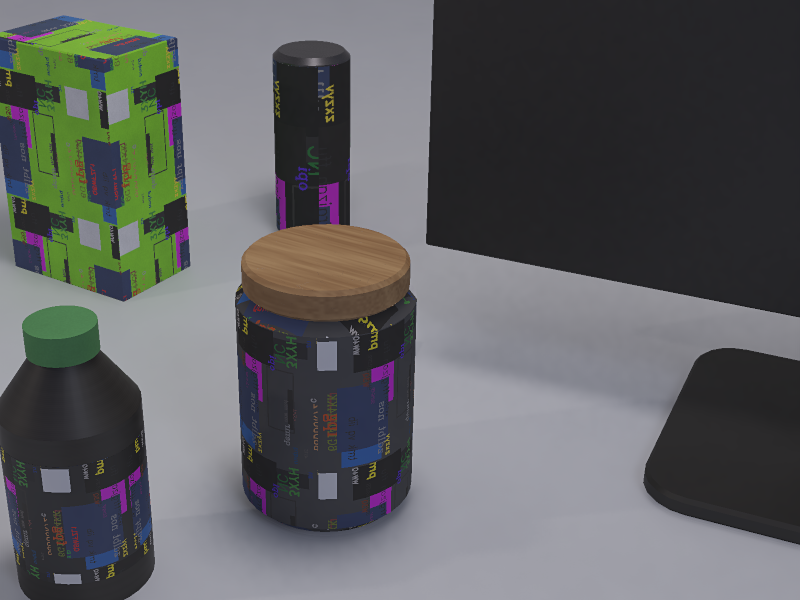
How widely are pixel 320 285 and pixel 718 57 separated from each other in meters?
0.22

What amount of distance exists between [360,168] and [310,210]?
16.2cm

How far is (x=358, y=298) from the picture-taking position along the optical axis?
543mm

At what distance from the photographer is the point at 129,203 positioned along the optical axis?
2.588 ft

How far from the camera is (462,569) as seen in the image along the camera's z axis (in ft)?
1.88

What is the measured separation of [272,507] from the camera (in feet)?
1.95

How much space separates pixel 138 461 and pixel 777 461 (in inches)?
12.63

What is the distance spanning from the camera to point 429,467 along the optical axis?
0.65 m

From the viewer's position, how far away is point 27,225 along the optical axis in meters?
0.83

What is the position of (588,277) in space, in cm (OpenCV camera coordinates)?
(12.8, -1.5, 85.7)

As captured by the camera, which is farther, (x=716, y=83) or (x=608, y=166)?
(x=608, y=166)

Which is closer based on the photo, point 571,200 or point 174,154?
point 571,200

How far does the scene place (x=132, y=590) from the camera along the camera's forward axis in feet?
1.81

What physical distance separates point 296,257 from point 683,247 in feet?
0.67

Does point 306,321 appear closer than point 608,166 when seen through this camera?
Yes

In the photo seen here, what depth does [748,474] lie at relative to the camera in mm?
630

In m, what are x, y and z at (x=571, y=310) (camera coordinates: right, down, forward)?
(0.110, 0.007, 0.811)
